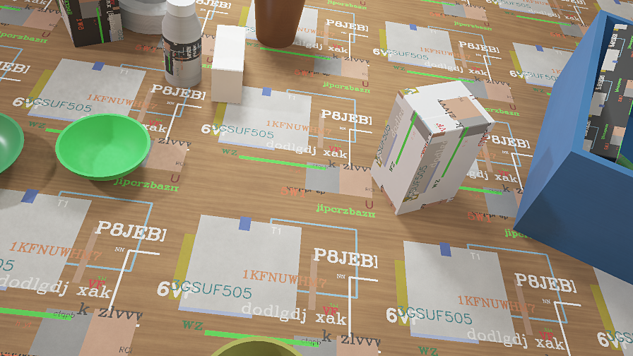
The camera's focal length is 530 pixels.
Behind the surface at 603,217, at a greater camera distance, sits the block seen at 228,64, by 8.8 cm.
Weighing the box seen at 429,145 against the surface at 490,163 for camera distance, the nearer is the box seen at 429,145.
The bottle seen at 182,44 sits 57.7 cm from the camera.
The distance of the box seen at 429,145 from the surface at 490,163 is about 18.5 cm.
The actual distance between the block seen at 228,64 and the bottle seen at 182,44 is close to 5.4 cm.
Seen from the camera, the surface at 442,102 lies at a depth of 49.0 cm.
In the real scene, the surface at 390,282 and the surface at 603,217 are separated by 21.1 cm, point to point.
